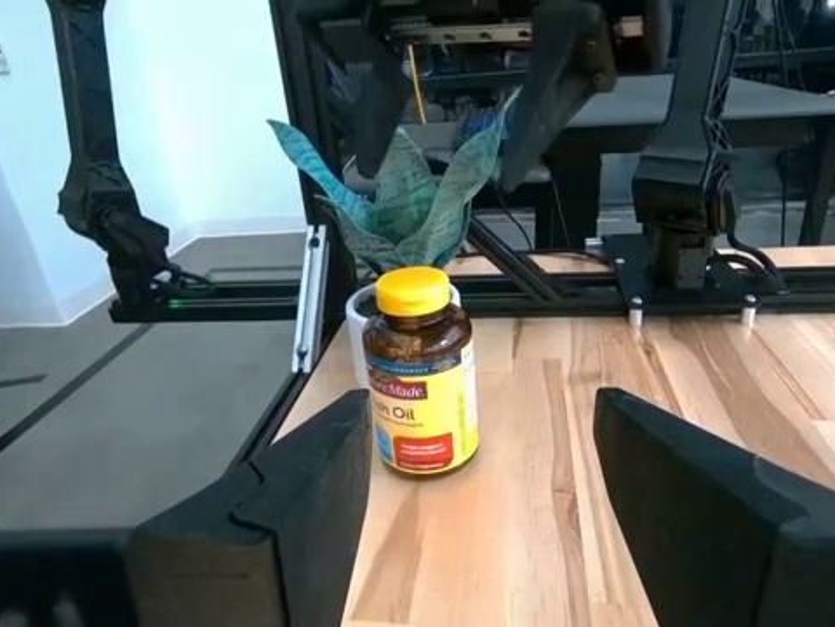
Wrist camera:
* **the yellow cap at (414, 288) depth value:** 33.7 centimeters
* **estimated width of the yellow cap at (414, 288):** 4.4 centimeters
